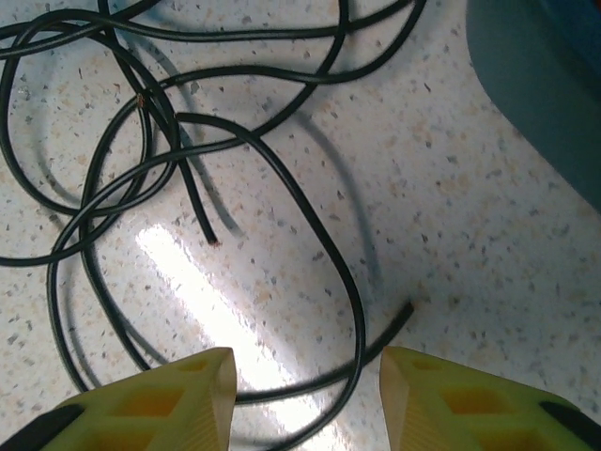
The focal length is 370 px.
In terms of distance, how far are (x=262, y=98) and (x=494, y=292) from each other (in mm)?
100

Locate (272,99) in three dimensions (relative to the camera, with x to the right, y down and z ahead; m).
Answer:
(-0.010, -0.044, 0.124)

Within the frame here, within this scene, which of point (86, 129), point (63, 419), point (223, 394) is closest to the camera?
point (63, 419)

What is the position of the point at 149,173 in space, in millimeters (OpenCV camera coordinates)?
(-55, -20, 133)

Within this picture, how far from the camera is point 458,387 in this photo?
71 mm

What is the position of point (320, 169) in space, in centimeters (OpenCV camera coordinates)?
(0.6, -2.0, 12.3)

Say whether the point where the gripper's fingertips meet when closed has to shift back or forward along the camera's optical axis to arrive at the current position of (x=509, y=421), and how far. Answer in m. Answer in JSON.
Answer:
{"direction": "back", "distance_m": 0.035}

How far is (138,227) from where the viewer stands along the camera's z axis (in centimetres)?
13.5

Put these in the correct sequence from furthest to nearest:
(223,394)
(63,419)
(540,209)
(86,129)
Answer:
(86,129) > (540,209) > (223,394) > (63,419)

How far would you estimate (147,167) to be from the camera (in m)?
0.122

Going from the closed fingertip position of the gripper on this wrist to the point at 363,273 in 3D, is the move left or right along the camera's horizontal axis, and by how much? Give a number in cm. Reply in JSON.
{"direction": "right", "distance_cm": 1.9}

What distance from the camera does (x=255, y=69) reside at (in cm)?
12.0

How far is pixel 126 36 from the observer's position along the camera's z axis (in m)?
0.130

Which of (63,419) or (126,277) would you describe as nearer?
(63,419)

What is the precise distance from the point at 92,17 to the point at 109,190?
0.055 m

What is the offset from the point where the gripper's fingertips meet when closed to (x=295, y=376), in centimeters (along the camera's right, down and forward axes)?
(-0.4, 1.8, 3.7)

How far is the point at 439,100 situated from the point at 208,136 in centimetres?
7.8

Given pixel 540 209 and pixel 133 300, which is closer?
pixel 540 209

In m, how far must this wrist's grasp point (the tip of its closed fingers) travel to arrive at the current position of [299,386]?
0.043

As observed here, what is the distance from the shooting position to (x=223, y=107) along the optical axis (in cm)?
12.7

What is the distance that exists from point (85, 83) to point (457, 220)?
0.140 m

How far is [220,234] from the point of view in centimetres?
13.0

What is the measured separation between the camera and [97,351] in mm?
141

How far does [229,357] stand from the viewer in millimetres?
88

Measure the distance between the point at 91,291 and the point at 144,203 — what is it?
1.61 inches

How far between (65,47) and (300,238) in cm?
11.1

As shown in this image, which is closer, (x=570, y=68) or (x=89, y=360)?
(x=570, y=68)
